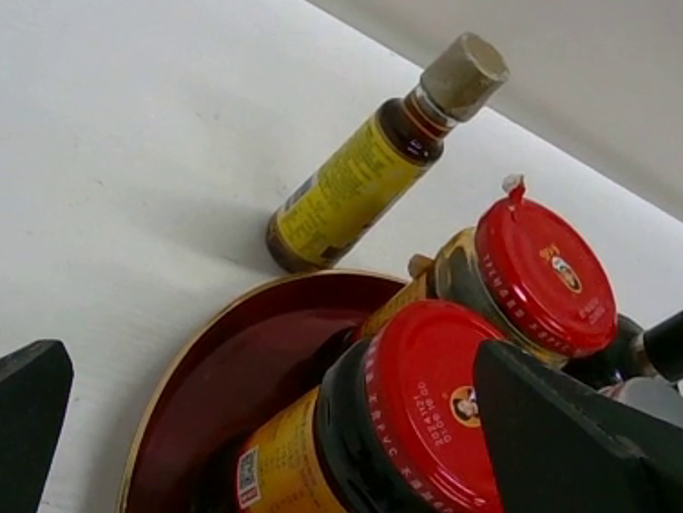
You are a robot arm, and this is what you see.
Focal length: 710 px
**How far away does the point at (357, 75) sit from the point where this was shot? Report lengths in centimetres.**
53.5 centimetres.

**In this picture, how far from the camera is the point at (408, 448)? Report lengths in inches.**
7.1 inches.

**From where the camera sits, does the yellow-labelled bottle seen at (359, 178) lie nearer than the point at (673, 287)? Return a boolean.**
True

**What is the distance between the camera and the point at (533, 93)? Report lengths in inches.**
26.2 inches.

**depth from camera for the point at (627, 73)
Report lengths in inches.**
25.5 inches.

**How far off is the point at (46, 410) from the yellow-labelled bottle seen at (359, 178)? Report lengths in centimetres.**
22.1 centimetres.

